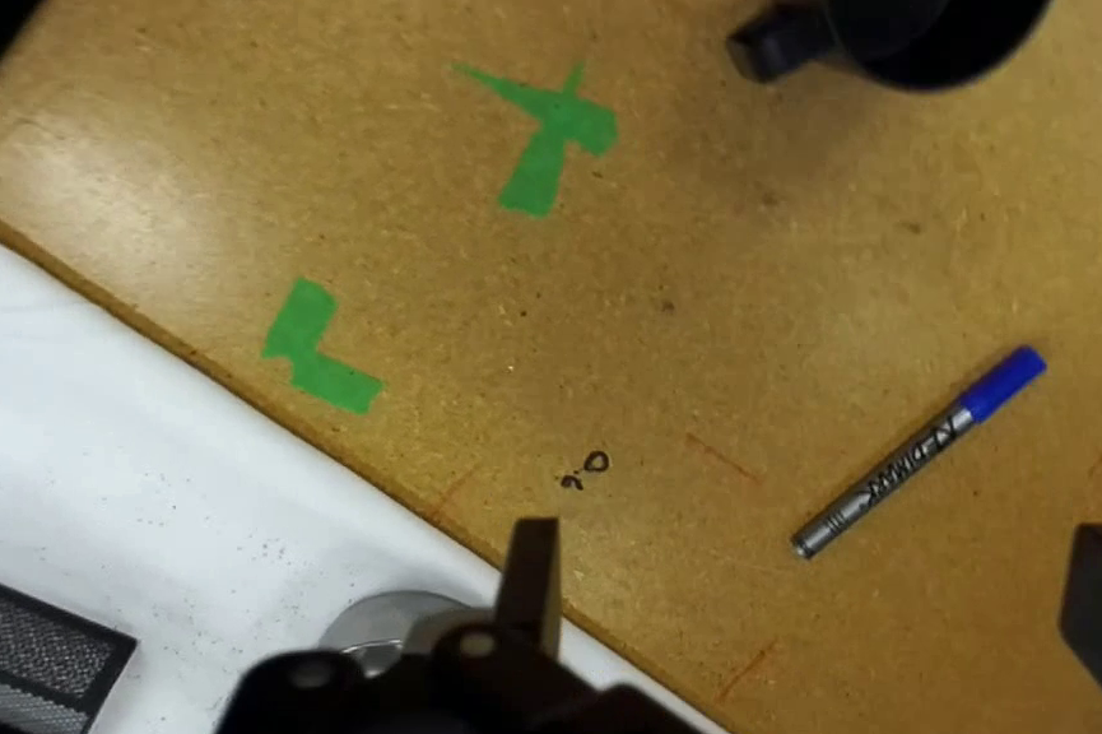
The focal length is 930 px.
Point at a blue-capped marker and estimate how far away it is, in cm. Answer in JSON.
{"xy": [1021, 367], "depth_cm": 47.3}
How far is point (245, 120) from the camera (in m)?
0.412
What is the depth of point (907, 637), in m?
0.556
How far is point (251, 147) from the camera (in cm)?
41.6
